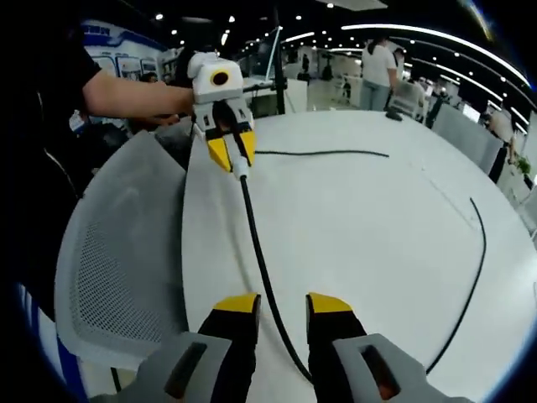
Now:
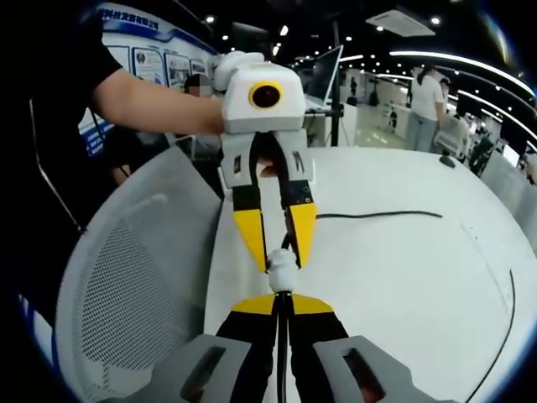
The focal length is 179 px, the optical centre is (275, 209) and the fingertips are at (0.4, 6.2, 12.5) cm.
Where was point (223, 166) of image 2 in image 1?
[197, 122]
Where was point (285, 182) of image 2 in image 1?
[235, 124]
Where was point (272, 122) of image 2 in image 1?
[224, 93]
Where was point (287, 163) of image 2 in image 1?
[235, 115]
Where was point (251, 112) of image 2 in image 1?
[212, 88]
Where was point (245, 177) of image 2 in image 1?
[212, 125]
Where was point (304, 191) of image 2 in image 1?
[246, 126]
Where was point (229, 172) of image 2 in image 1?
[202, 124]
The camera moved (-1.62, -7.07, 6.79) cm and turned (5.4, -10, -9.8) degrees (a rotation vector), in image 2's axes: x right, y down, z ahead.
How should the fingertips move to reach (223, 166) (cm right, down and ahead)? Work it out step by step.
Match in image 1: (197, 122)
Lens distortion: too large to triangulate
Depth ≈ 15.2 cm
Right of the camera ≈ -4.6 cm
Down from the camera ≈ -3.8 cm
Offset = (right, down, depth) − fingertips = (-4.6, -3.8, 15.2) − (0.4, 6.2, 12.5) = (-5.0, -10.0, 2.7) cm
Would closing now pinch that exact spot? no
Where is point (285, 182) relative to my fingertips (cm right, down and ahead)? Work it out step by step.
Match in image 1: (235, 124)
Lens distortion: too large to triangulate
Depth ≈ 14.9 cm
Right of the camera = (x − centre x) × depth / focal length = (285 − 275) × 14.9 / 179 = 0.8 cm
Down from the camera = (y − centre y) × depth / focal length = (182 − 209) × 14.9 / 179 = -2.2 cm
Offset = (right, down, depth) − fingertips = (0.8, -2.2, 14.9) − (0.4, 6.2, 12.5) = (0.4, -8.4, 2.4) cm
Would closing now pinch that exact spot? no
